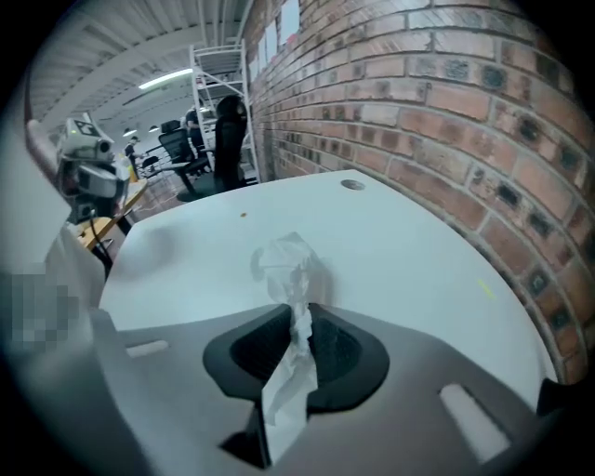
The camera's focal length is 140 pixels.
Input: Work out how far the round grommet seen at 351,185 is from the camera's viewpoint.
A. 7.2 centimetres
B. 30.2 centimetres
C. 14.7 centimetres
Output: B
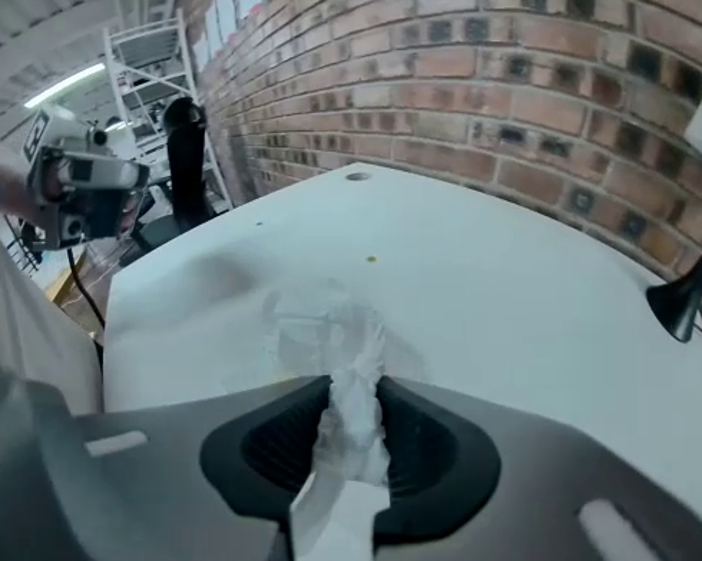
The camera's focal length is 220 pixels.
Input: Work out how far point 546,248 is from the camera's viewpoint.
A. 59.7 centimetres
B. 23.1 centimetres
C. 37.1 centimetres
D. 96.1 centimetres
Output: B
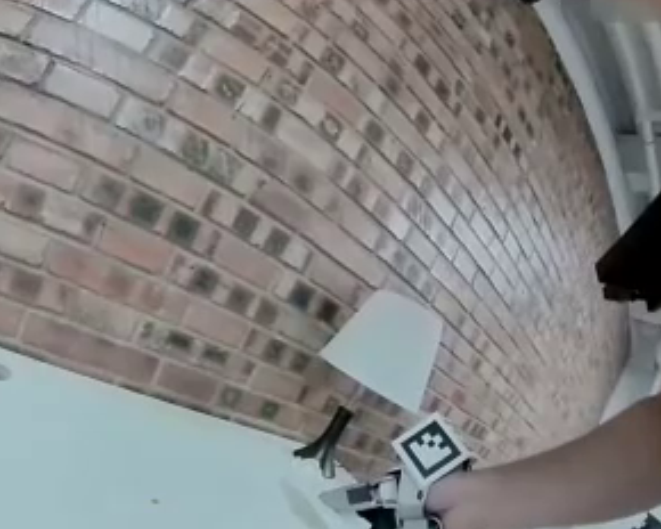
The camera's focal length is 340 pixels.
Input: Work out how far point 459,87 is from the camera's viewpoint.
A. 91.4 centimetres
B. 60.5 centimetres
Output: A
